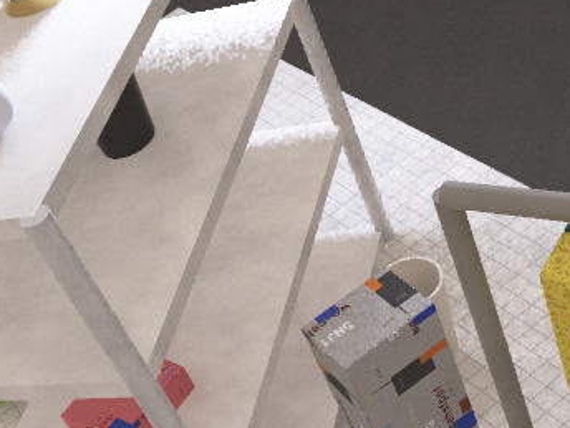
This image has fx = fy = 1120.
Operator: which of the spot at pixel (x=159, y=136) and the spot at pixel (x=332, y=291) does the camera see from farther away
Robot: the spot at pixel (x=332, y=291)
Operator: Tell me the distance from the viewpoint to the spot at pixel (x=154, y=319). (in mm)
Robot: 776mm
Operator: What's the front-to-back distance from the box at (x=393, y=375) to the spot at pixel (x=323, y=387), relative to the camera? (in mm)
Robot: 170mm
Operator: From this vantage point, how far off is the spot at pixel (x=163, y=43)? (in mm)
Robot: 1074mm
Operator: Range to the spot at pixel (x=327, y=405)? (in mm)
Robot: 1072mm
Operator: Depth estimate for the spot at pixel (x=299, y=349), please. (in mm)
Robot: 1141mm
